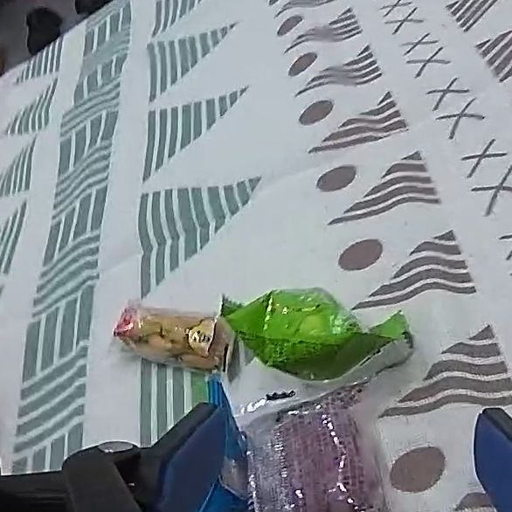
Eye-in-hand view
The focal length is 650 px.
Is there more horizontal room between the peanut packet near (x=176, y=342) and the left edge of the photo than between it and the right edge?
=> no
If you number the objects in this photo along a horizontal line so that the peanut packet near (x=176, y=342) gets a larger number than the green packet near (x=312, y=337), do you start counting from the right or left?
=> right
